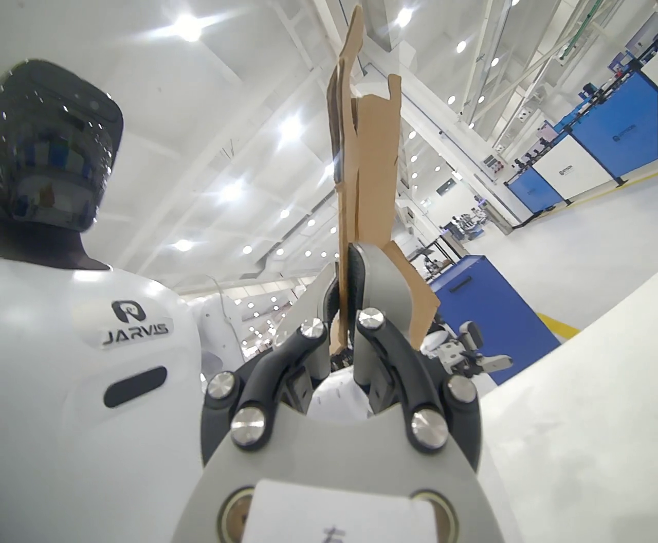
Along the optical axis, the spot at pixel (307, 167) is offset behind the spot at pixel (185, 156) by 1.7 meters.
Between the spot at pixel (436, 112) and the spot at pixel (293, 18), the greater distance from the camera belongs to the spot at pixel (436, 112).
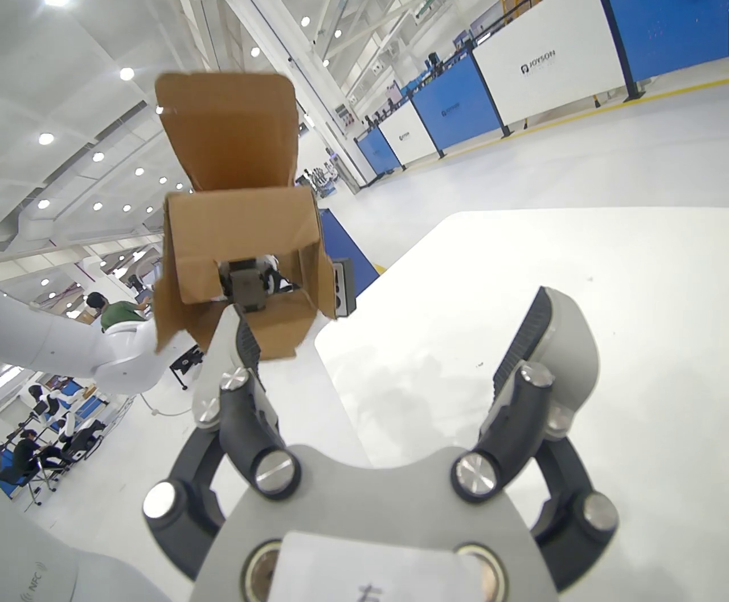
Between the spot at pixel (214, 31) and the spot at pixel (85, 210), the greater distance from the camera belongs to the spot at pixel (85, 210).
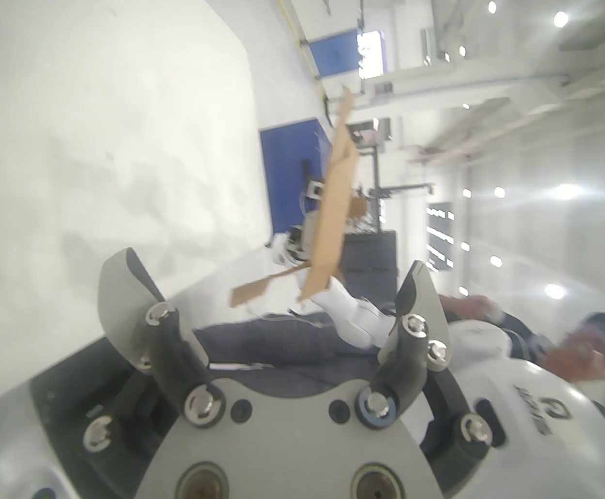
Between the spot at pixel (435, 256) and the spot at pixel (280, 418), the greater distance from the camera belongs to the spot at pixel (435, 256).
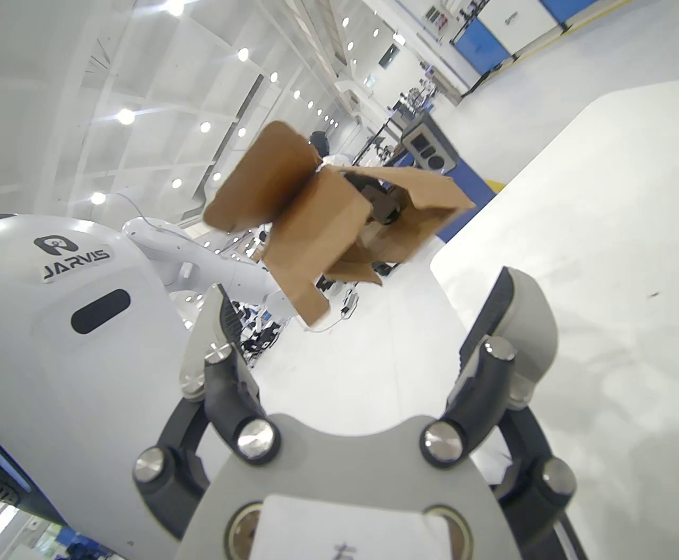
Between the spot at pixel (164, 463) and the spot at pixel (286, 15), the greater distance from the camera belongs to the spot at pixel (286, 15).
